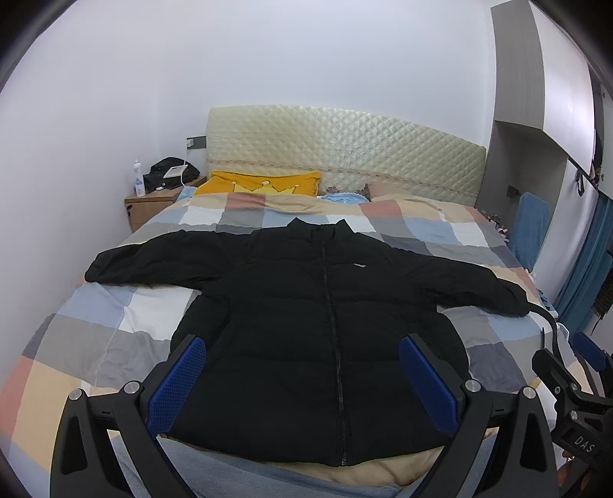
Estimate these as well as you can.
Q: In terms of distance to the camera, which is greater: the black puffer jacket located at (307, 326) or pixel (172, 119)?
A: Pixel (172, 119)
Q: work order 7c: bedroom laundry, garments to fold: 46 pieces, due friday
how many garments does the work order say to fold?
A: 46 pieces
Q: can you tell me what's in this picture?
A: a black zip-up jacket is spread out with its sleeves wide on a checked bed, with gripper jaws in the foreground and a padded headboard behind.
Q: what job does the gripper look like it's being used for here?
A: probably folding or laying out clothing
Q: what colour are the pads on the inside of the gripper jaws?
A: blue
